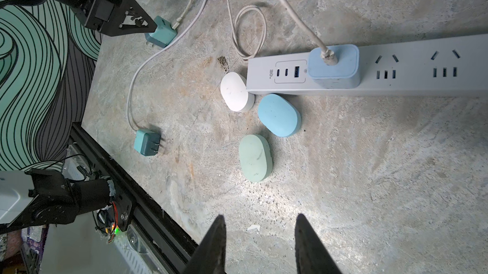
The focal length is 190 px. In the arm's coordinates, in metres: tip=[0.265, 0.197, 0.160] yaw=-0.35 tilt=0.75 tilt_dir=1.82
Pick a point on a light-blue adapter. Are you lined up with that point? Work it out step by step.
Light-blue adapter: pixel (332, 66)
Where the gripper would land if it went straight down: (317, 177)
Gap right in the picture ≈ 0.031 m
Gap up in the picture ≈ 0.101 m
Picture right, in the arm's axes = (cos(yaw), sin(yaw)) = (cos(-0.35), sin(-0.35)) = (0.939, -0.343)
Picture up, in the arm's axes = (-sin(yaw), cos(yaw)) = (0.343, 0.939)
Move = gap right × picture right + gap up × picture up = 0.031 × (0.939, -0.343) + 0.101 × (0.343, 0.939) = (0.064, 0.084) m
New position = tip + move = (0.265, 0.197) + (0.064, 0.084) = (0.329, 0.281) m
Length of the move = √(0.064² + 0.084²) = 0.106 m
Lined up (within 0.02 m)? 0.106 ≥ 0.02, so no
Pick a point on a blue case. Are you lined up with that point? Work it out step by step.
Blue case: pixel (279, 115)
Where the gripper would land if it went straight down: (317, 177)
Gap right in the picture ≈ -0.038 m
Gap up in the picture ≈ 0.071 m
Picture right, in the arm's axes = (cos(yaw), sin(yaw)) = (cos(-0.35), sin(-0.35)) = (0.939, -0.343)
Picture up, in the arm's axes = (-sin(yaw), cos(yaw)) = (0.343, 0.939)
Move = gap right × picture right + gap up × picture up = -0.038 × (0.939, -0.343) + 0.071 × (0.343, 0.939) = (-0.011, 0.080) m
New position = tip + move = (0.265, 0.197) + (-0.011, 0.080) = (0.254, 0.277) m
Length of the move = √((-0.011)² + 0.080²) = 0.081 m
Lined up (within 0.02 m)? 0.081 ≥ 0.02, so no
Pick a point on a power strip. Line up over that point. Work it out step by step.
Power strip: pixel (419, 73)
Where the gripper would land if it went straight down: (317, 177)
Gap right in the picture ≈ 0.099 m
Gap up in the picture ≈ 0.098 m
Picture right, in the arm's axes = (cos(yaw), sin(yaw)) = (cos(-0.35), sin(-0.35)) = (0.939, -0.343)
Picture up, in the arm's axes = (-sin(yaw), cos(yaw)) = (0.343, 0.939)
Move = gap right × picture right + gap up × picture up = 0.099 × (0.939, -0.343) + 0.098 × (0.343, 0.939) = (0.127, 0.058) m
New position = tip + move = (0.265, 0.197) + (0.127, 0.058) = (0.392, 0.255) m
Length of the move = √(0.127² + 0.058²) = 0.140 m
Already lined up (within 0.02 m)? 0.140 ≥ 0.02, so no
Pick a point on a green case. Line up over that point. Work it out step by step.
Green case: pixel (256, 158)
Where the gripper would land if it went straight down: (317, 177)
Gap right in the picture ≈ -0.071 m
Gap up in the picture ≈ 0.021 m
Picture right, in the arm's axes = (cos(yaw), sin(yaw)) = (cos(-0.35), sin(-0.35)) = (0.939, -0.343)
Picture up, in the arm's axes = (-sin(yaw), cos(yaw)) = (0.343, 0.939)
Move = gap right × picture right + gap up × picture up = -0.071 × (0.939, -0.343) + 0.021 × (0.343, 0.939) = (-0.059, 0.044) m
New position = tip + move = (0.265, 0.197) + (-0.059, 0.044) = (0.206, 0.241) m
Length of the move = √((-0.059)² + 0.044²) = 0.074 m
Already lined up (within 0.02 m)? 0.074 ≥ 0.02, so no
